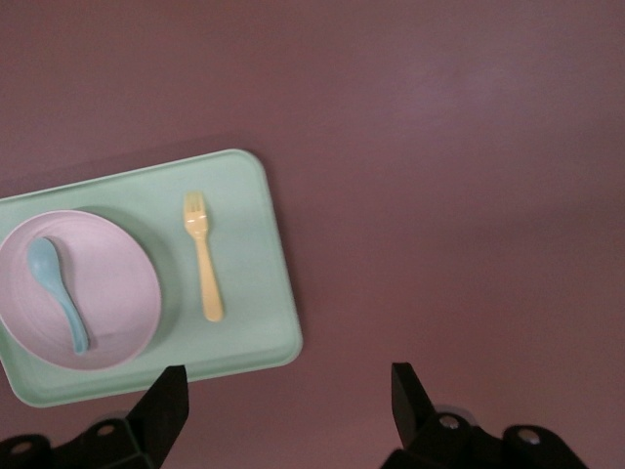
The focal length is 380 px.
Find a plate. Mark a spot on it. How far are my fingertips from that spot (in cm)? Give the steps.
Where the fingertips would meet: at (290, 373), depth: about 16.4 cm
Plate: at (79, 289), depth: about 45.0 cm
Ahead = object depth - fingertip depth = 45.0 - 16.4 = 28.6 cm
Right of the fingertips: about -27.2 cm
Down from the fingertips: about 0.5 cm
Straight-line distance = sqrt(ahead^2 + right^2 + down^2) = sqrt(28.6^2 + (-27.2)^2 + 0.5^2) = 39.5 cm
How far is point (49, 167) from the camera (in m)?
0.43
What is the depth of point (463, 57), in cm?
39.6
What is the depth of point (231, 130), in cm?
41.5
